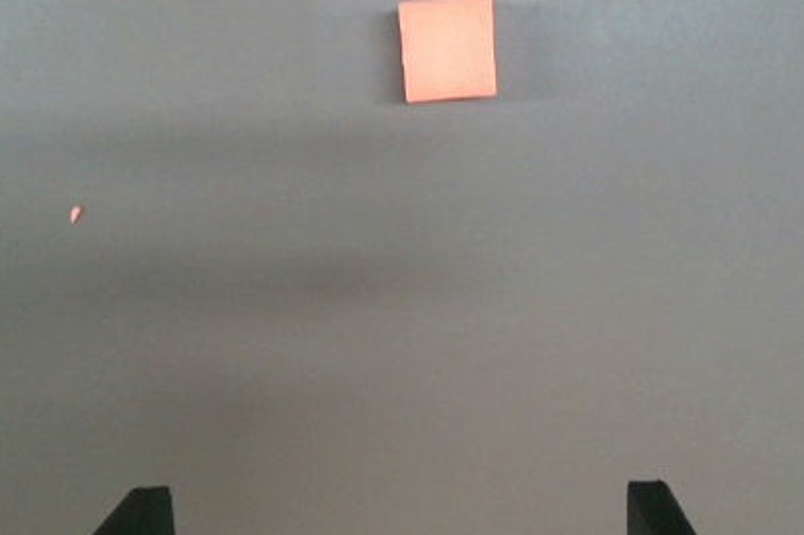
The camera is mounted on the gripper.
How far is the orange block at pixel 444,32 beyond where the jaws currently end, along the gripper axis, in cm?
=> 34.2 cm
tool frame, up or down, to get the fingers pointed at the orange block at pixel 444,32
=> up
